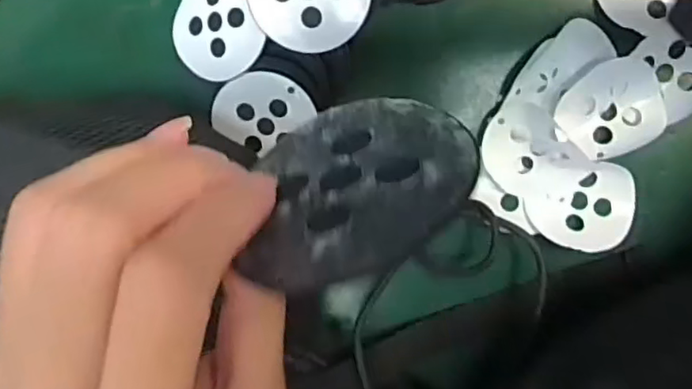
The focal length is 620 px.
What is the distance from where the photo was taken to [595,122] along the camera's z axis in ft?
1.116

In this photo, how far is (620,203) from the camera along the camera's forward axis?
0.350 meters

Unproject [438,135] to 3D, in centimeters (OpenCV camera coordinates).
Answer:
(2.2, -1.4, 14.6)

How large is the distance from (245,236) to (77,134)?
0.809ft

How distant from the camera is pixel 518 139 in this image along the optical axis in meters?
0.340

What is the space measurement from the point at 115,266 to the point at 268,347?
0.171ft

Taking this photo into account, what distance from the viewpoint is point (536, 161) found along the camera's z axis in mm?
346

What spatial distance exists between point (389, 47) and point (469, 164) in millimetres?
264

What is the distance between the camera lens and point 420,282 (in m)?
0.362

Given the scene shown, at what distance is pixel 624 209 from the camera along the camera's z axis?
349 millimetres

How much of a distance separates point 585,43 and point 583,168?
6.9 cm

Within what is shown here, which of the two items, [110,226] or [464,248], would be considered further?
[464,248]

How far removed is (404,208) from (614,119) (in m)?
0.255

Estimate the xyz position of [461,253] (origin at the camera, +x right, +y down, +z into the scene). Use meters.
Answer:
(0.068, 0.034, 0.362)

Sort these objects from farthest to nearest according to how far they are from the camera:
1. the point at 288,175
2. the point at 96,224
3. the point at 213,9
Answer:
1. the point at 213,9
2. the point at 288,175
3. the point at 96,224

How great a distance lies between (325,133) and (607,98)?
233 mm

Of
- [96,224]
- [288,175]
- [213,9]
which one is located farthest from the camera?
[213,9]

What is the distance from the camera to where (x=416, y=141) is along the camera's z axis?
14.7cm

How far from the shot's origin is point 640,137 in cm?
33.3

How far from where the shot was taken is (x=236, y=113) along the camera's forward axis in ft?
1.135

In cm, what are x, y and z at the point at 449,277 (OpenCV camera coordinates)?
(6.1, 4.9, 36.3)

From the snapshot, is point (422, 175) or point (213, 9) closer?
point (422, 175)
